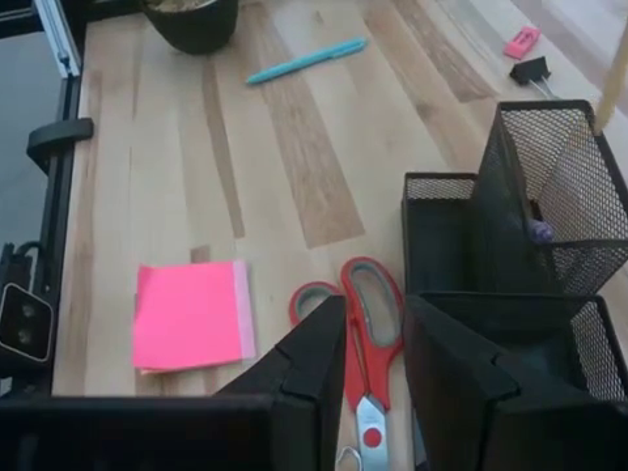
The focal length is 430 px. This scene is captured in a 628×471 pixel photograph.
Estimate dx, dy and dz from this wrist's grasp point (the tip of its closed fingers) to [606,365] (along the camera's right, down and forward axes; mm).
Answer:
(144, 52, 115)

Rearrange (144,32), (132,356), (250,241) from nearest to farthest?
(132,356), (250,241), (144,32)

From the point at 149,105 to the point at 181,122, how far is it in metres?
0.048

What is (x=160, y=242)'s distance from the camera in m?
0.340

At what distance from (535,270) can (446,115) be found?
0.716 feet

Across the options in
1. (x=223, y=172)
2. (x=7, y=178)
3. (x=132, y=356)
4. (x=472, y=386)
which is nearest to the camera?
(x=472, y=386)

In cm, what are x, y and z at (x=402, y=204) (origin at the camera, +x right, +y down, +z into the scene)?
(6.9, -2.4, 32.9)

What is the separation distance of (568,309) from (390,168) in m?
0.180

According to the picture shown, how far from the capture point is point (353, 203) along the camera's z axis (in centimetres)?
34.4

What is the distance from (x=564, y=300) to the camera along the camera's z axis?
22.8 cm

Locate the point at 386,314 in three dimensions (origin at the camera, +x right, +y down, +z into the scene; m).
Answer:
(0.050, 0.054, 0.288)

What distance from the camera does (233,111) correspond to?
0.420m

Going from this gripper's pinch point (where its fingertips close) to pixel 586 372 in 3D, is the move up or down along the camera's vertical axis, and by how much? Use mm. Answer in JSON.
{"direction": "down", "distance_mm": 61}

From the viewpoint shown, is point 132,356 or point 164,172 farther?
point 164,172

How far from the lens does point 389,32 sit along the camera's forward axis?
473 millimetres

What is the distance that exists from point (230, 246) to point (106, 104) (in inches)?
9.27

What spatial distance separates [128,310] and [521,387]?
29.9cm

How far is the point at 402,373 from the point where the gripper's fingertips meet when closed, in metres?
0.176

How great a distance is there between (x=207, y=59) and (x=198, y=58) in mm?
11

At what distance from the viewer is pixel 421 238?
1.048ft

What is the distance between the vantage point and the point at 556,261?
206 mm

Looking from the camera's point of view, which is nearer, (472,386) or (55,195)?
(472,386)

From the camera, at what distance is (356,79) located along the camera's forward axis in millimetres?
432

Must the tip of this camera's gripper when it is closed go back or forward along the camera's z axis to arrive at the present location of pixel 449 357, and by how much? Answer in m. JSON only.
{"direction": "back", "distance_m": 0.036}

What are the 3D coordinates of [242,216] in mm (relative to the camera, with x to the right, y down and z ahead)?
(-57, -15, 347)

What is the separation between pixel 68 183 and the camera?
386mm

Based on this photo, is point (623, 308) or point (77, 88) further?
point (77, 88)
